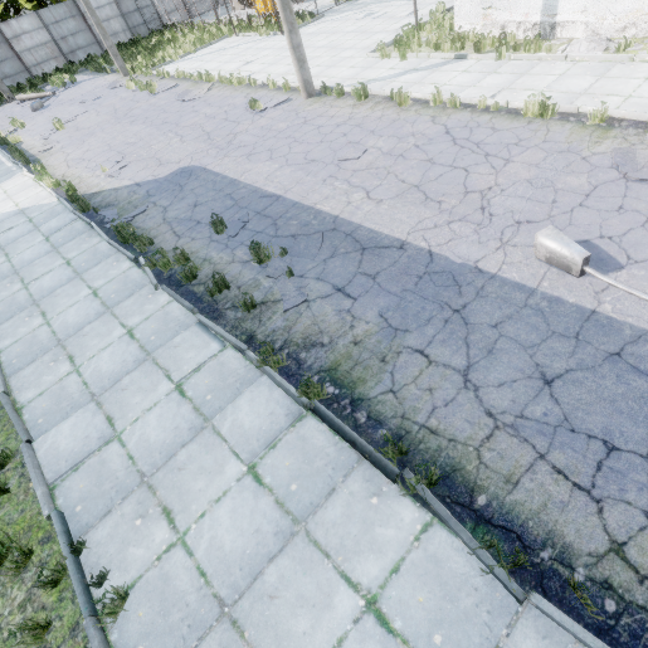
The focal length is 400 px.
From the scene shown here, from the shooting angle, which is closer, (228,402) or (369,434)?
(369,434)

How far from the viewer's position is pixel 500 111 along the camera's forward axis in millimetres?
9669

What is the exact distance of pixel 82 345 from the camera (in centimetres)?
763

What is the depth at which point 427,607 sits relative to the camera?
141 inches

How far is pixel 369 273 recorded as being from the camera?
6.85 metres

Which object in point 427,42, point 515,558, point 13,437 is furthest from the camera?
point 427,42

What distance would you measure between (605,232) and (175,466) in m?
7.15

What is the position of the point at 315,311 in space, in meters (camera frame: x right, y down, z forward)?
(-0.12, -0.21, 6.58)

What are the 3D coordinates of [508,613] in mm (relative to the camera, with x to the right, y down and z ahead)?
(1594, 2476, 3390)

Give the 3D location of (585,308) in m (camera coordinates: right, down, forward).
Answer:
(3.53, -0.21, 5.19)

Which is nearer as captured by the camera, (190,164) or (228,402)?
(228,402)

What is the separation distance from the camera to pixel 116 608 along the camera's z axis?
427 centimetres

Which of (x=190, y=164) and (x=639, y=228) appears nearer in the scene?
(x=639, y=228)

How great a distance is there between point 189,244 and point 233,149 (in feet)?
16.0

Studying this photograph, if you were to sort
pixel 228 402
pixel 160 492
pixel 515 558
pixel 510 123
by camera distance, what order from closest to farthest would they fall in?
pixel 515 558
pixel 160 492
pixel 228 402
pixel 510 123

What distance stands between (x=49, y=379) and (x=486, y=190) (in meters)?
8.58

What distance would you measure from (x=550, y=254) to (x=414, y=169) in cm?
415

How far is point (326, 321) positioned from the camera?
6354 millimetres

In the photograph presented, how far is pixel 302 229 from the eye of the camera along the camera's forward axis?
834 centimetres

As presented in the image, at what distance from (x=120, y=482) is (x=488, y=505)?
177 inches

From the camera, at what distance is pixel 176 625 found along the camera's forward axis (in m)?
4.09

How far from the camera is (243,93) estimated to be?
16297 millimetres

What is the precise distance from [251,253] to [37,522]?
5133mm
